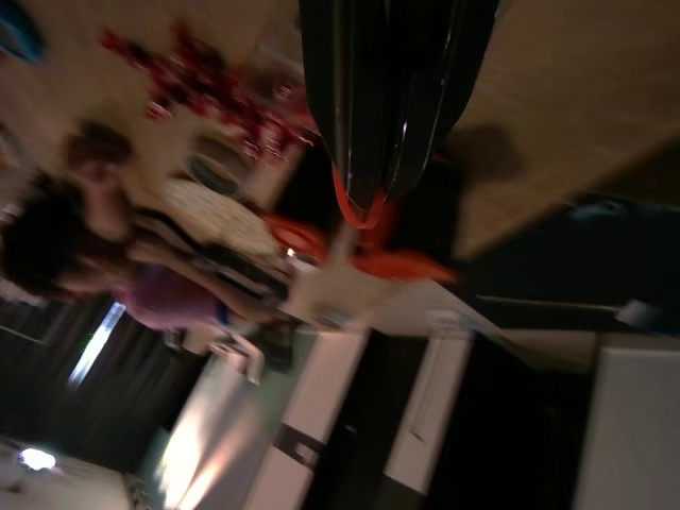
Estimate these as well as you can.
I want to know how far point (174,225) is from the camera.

918 millimeters

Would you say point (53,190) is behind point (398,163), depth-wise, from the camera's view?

yes

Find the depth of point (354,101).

66 millimeters

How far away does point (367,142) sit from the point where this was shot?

75 millimeters

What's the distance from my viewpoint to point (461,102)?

72 millimeters

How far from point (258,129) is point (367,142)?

396 millimeters

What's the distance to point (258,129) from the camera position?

446 millimeters

